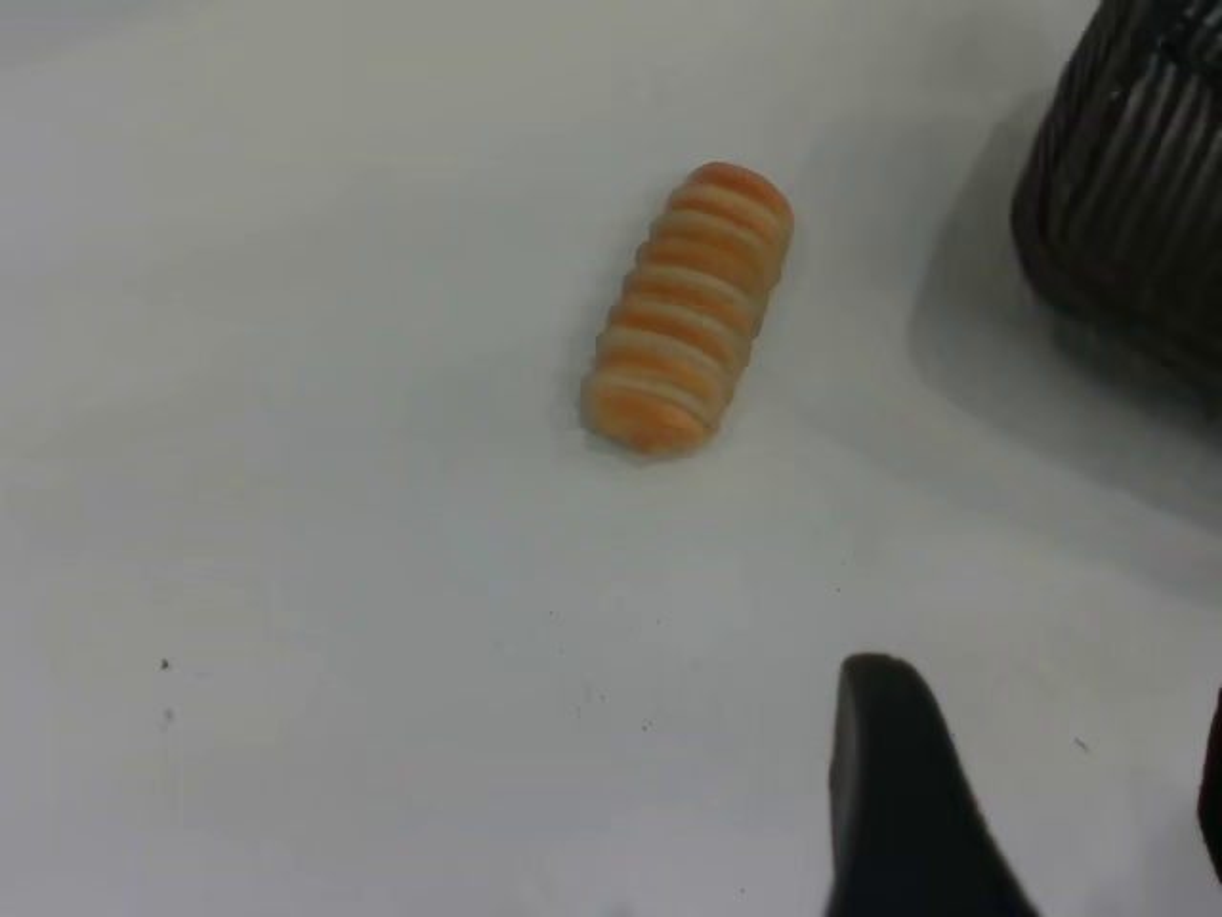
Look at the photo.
Work out how long the bread is. Measure in cm. Leave out the unit.

14.1

what is distance of the bread to the camera
Measure in cm. Leave out the unit.

50.5

How wide do my fingers need to spread to hold the bread in cm? Leave out the unit.

6.4

